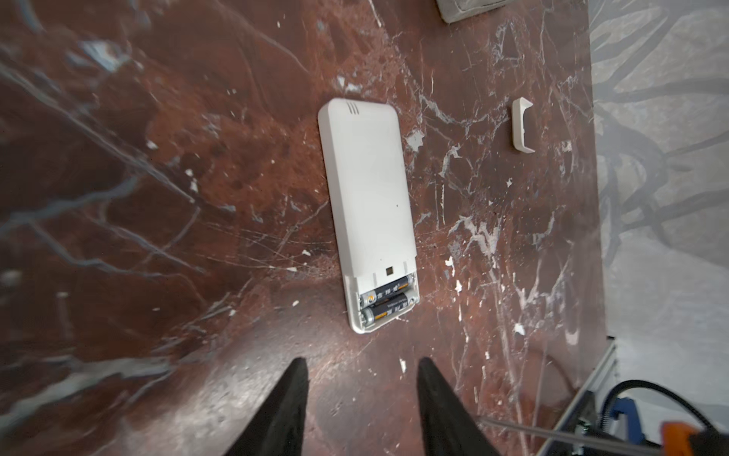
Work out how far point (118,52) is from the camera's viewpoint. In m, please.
0.099m
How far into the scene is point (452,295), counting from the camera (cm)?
22.4cm
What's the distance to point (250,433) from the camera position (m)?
0.062m
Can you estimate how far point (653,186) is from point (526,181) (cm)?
41.9cm
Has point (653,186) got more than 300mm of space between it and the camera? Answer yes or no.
yes
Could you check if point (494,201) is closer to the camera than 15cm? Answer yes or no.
no
